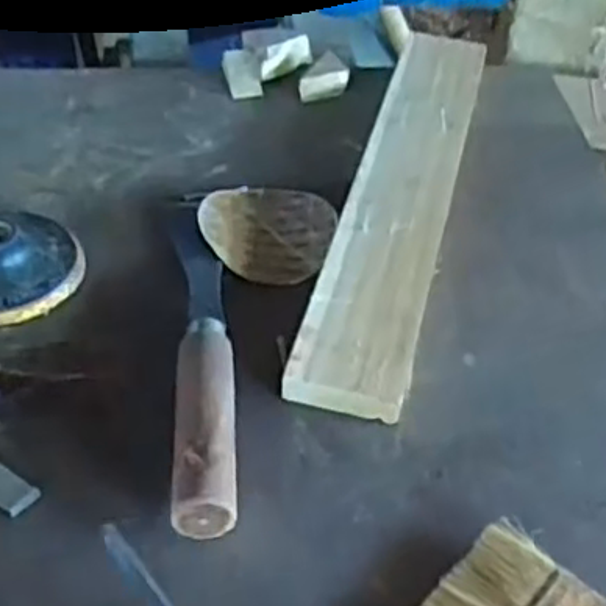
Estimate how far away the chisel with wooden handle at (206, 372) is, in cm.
50.8
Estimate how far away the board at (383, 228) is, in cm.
62.2
